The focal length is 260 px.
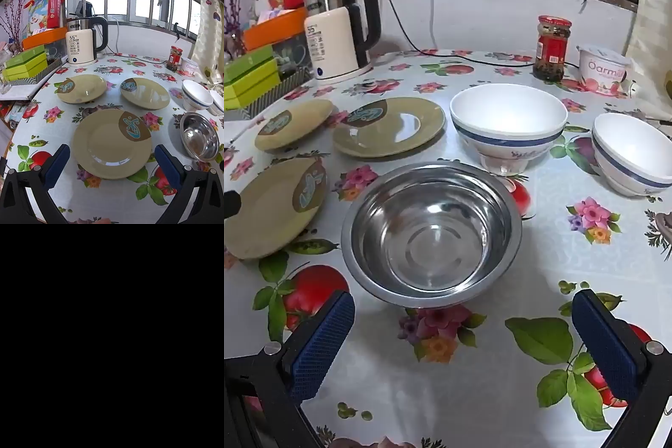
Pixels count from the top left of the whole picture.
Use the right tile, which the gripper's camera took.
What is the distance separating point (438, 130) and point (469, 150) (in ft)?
0.147

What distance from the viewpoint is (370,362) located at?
0.522 ft

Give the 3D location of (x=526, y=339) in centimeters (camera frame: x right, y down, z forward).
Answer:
(5.4, 8.1, 16.3)

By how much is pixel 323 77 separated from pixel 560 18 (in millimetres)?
527

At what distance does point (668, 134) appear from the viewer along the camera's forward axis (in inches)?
15.47

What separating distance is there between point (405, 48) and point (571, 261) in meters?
0.753

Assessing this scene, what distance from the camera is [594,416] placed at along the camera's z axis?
12.0 cm

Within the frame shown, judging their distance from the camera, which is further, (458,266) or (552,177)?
(552,177)

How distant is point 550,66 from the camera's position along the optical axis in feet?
1.357

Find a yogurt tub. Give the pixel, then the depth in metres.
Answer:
(604, 68), 0.364 metres

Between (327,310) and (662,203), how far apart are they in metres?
0.332

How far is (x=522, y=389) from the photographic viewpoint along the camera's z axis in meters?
0.141

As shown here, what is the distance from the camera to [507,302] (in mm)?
182

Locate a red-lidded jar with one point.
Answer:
[552,49]

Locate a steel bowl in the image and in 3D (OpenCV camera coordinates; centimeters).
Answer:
(432, 234), at (-1.3, 0.9, 22.2)

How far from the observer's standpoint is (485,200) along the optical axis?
0.676 ft

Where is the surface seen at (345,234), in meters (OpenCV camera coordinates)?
(-0.076, 0.008, 0.183)

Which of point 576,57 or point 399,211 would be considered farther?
point 576,57

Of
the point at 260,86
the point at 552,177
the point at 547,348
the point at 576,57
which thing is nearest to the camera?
the point at 547,348

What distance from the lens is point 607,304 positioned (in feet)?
0.559

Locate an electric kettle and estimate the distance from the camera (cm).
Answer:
(340,39), 42.7 cm
